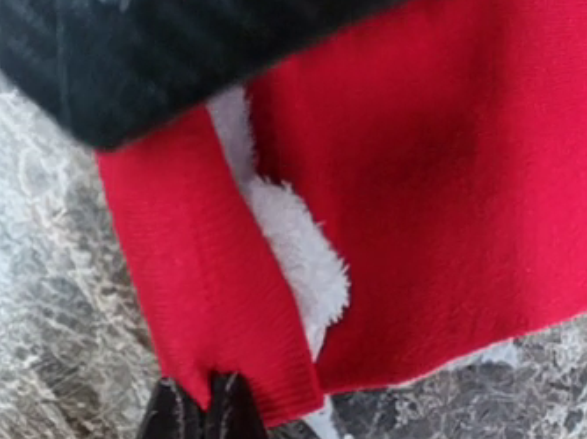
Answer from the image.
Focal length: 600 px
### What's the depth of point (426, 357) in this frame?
10.7 centimetres

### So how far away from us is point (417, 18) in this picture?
9.6 centimetres

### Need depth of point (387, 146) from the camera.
9.8 centimetres

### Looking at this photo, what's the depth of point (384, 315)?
10.3 centimetres

